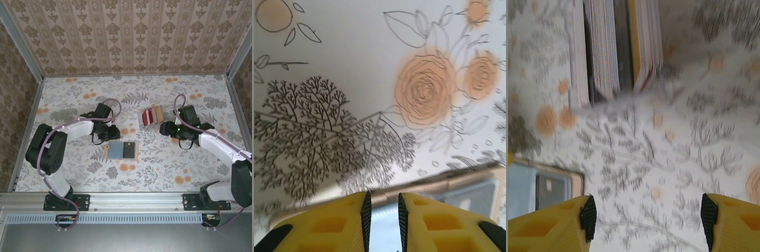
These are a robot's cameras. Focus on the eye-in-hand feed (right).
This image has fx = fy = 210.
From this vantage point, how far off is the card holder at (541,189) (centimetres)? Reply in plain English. Seen from the camera, the card holder at (541,189) lies at a depth of 25.9 cm.
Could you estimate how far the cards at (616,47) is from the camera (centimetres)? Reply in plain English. From the lens, the cards at (616,47) is about 13.6 cm away.
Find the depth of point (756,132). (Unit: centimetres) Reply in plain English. The estimated depth of point (756,132) from the camera is 14.7 cm.
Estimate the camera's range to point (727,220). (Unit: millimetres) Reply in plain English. In this image, the depth of point (727,220) is roughly 65 mm.
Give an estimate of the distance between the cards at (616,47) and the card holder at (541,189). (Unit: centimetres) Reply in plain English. The distance separating the cards at (616,47) and the card holder at (541,189) is roughly 20.7 cm.
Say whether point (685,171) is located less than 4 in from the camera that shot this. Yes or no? No.
